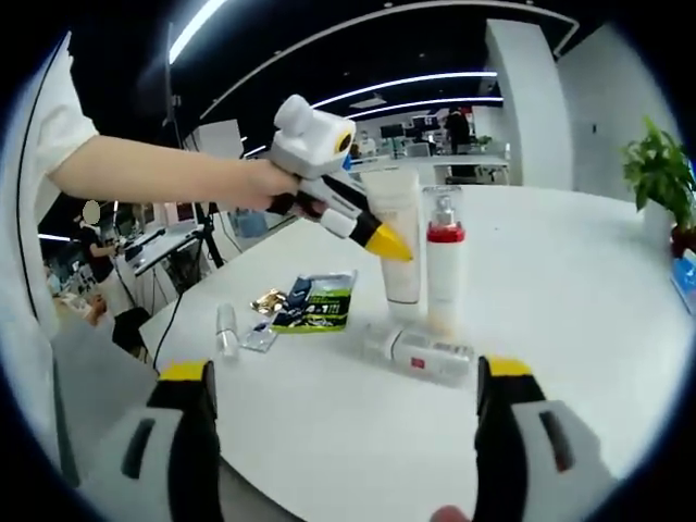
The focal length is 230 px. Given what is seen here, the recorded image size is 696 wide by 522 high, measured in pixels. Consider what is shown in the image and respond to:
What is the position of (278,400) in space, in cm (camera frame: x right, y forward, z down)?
(-7.3, 20.6, 15.3)

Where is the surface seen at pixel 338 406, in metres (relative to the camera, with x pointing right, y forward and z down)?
(-0.007, 0.191, 0.144)

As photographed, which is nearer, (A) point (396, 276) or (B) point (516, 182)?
(A) point (396, 276)

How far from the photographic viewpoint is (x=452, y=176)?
2741mm

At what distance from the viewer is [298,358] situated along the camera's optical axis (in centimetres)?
26.1

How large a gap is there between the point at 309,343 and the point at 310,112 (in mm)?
268

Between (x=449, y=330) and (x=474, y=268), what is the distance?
0.162 metres

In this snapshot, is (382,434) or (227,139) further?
(227,139)

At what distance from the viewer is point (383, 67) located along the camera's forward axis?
311.4 cm

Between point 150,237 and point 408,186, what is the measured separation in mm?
1570

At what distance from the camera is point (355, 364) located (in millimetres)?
236

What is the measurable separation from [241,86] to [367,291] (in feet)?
14.351

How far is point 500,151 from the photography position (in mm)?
3206

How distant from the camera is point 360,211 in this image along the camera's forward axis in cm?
22.0

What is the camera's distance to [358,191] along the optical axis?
243 millimetres

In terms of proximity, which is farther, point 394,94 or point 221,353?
point 394,94

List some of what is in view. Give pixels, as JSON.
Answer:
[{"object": "seated person", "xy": [103, 261]}]

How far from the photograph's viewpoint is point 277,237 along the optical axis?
2.452 ft
